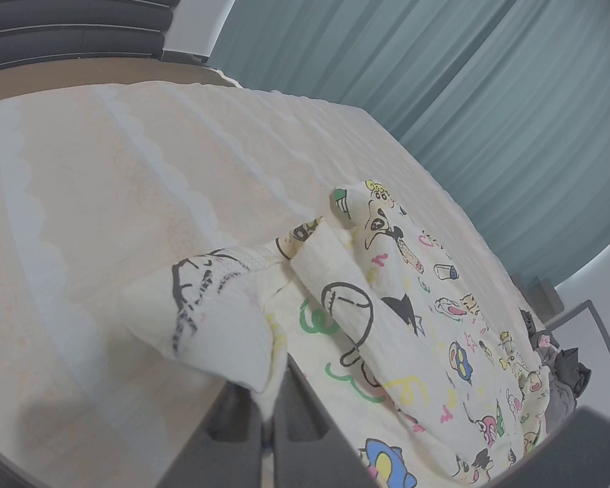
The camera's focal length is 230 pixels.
Measured from the camera, the farther of the surface at (399, 161) and the surface at (413, 290) is the surface at (399, 161).
The surface at (156, 224) lies at roughly 9.2 cm from the camera.
The surface at (150, 354) appears at a camera distance of 6.3 cm.
Judging by eye, the surface at (177, 90) is 18.2 cm from the camera.
